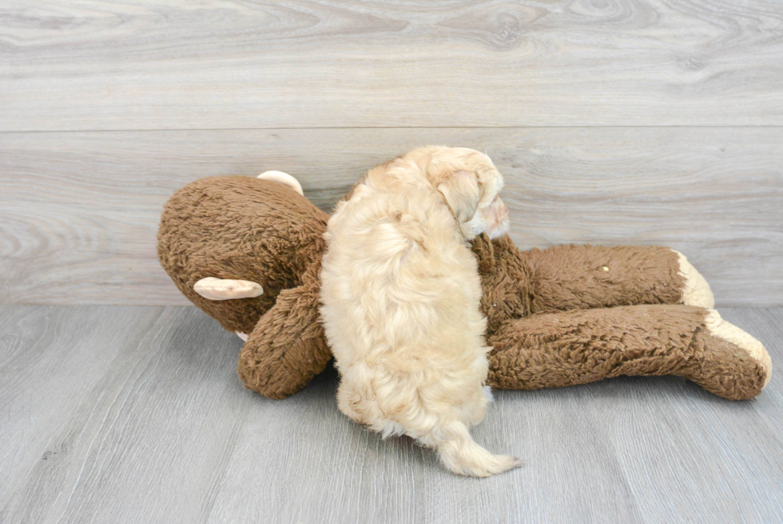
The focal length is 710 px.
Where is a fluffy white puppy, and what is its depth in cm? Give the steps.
Pixel: (415, 300)
Edge pixels: (412, 151), (419, 442)
Span in the image = √((419 - 412)² + (442 - 151)²) = 291 px
Physical span ≈ 22.5 cm
Distance = focal length · physical span / span in the image = 710 · 22.5 / 291 = 54.9 cm
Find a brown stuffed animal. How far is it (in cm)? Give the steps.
Pixel: (518, 302)
Edge pixels: (158, 254), (767, 354)
Span in the image = √((767 - 158)² + (354 - 254)²) = 617 px
Physical span ≈ 54.3 cm
Distance = focal length · physical span / span in the image = 710 · 54.3 / 617 = 62.5 cm
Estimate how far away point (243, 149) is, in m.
0.701
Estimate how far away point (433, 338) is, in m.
0.537
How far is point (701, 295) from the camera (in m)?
0.676
